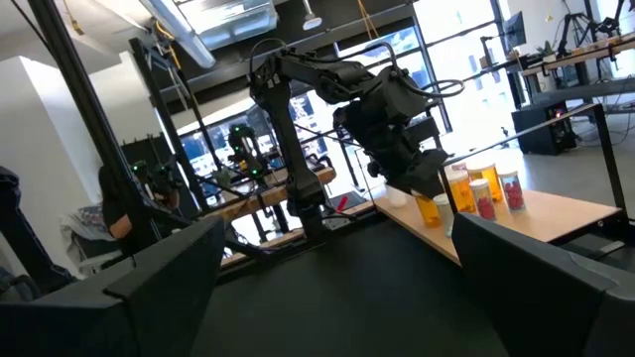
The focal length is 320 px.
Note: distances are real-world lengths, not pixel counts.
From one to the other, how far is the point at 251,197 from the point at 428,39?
361.3 cm

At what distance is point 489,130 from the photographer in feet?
13.634

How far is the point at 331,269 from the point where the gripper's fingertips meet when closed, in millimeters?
562

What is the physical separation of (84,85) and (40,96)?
3.550m

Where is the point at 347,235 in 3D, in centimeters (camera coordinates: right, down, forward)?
(7.7, 13.9, 78.8)

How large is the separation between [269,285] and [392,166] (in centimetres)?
36.9

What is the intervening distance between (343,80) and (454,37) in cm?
442.8

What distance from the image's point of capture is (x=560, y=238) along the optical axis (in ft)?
1.290

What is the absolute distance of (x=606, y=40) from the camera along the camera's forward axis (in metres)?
2.841

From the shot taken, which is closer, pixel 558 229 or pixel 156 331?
pixel 156 331

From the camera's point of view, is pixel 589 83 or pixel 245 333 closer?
pixel 245 333

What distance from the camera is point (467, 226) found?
0.100m

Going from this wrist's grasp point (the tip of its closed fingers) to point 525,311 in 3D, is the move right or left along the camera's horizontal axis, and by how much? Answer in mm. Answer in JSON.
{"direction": "right", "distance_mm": 40}

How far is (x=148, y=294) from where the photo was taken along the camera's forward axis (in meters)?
0.066

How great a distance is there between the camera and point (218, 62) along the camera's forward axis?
435.9cm

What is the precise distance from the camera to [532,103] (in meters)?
3.430

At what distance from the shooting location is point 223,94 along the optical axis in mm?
4392

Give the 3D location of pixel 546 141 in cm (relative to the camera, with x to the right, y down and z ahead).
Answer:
(232.7, -37.6, 323.4)

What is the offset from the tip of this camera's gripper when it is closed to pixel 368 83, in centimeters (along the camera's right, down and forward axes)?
(6.5, -15.5, 35.5)

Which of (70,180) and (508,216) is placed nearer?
(508,216)

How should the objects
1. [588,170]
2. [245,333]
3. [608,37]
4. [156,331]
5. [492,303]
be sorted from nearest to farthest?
1. [156,331]
2. [492,303]
3. [245,333]
4. [588,170]
5. [608,37]

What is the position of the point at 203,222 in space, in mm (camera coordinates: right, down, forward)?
(-34, 13, 97)

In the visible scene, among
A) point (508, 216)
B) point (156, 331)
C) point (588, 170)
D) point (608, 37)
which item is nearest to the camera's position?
point (156, 331)

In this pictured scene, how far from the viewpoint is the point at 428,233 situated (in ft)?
1.648

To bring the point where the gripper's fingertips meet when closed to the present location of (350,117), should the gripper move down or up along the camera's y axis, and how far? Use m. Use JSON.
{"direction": "up", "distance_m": 0.112}

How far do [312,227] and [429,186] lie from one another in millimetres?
368

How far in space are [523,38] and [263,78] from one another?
404.3cm
